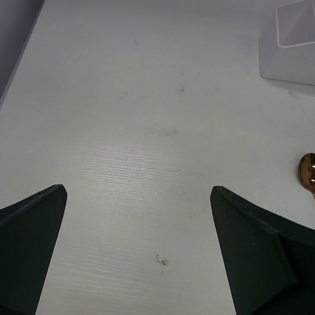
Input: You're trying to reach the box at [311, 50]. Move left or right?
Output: Right, as far as I can tell.
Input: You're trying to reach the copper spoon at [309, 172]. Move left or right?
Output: Right, as far as I can tell.
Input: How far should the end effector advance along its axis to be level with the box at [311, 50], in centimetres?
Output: It's 29 cm.
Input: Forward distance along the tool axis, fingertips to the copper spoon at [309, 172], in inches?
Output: 5 in from the fingertips.
